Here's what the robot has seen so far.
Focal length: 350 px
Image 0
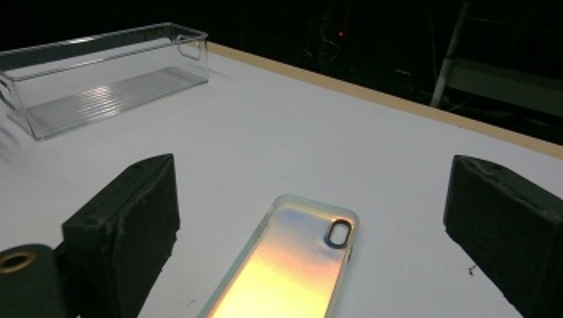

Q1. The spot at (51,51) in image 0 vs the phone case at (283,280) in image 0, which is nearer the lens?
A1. Pretty sure it's the phone case at (283,280) in image 0.

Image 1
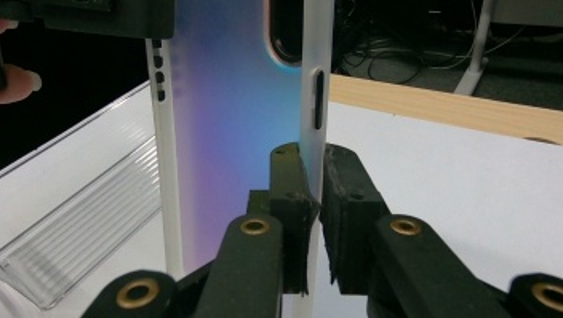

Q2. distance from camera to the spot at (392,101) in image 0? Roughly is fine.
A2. 56 centimetres or so.

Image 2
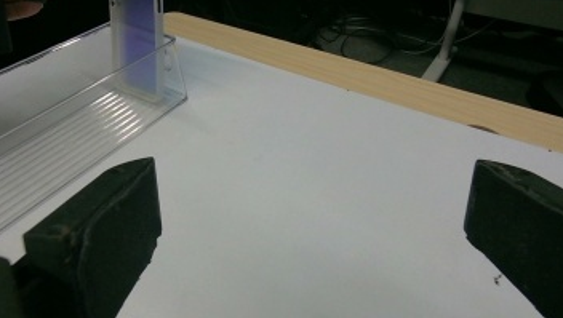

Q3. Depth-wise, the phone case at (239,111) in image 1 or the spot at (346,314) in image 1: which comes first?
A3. It looks like the phone case at (239,111) in image 1 is nearer.

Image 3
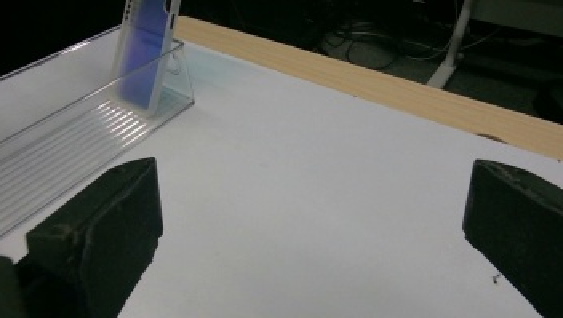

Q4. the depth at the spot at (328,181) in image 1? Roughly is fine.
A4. 9 centimetres, roughly.

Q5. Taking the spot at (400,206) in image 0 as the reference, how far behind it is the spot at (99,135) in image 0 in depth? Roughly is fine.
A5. Close to 8 centimetres.

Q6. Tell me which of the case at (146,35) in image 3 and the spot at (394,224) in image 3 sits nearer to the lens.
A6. It's the spot at (394,224) in image 3.

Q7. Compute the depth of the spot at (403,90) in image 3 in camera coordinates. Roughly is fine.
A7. Roughly 44 centimetres from the viewpoint.

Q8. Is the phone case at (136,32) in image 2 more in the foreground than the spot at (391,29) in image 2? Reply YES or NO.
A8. YES

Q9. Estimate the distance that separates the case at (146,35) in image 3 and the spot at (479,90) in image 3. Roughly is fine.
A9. Estimated: 153 centimetres.

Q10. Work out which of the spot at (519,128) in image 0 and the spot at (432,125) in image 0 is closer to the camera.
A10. Looks like the spot at (432,125) in image 0.

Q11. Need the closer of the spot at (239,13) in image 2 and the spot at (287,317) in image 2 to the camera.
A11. That would be the spot at (287,317) in image 2.

